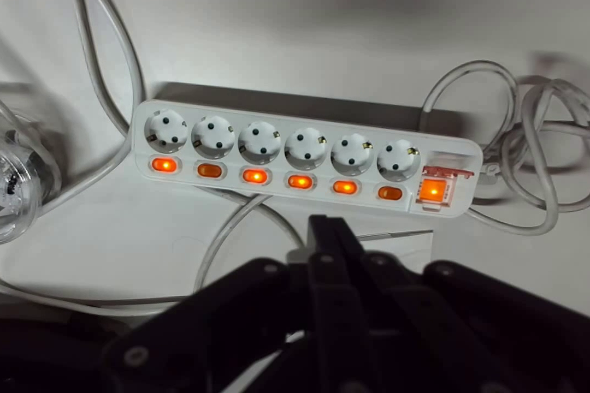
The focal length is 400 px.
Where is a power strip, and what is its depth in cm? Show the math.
Position in the image: (278, 173)
Endpoints: (134, 136), (477, 183)
Size in pixels = sqrt((477 - 134)**2 + (183 - 136)**2) = 346 px
True size ~ 31.4 cm
Depth = focal length * true size / size in pixels = 400 * 31.4 / 346 = 36.3 cm
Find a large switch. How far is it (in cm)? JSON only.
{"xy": [434, 189], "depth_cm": 37.1}
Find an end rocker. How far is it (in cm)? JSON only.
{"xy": [164, 165], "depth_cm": 37.0}
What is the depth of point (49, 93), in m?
0.385
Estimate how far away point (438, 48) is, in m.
0.369
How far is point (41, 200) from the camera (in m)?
0.387
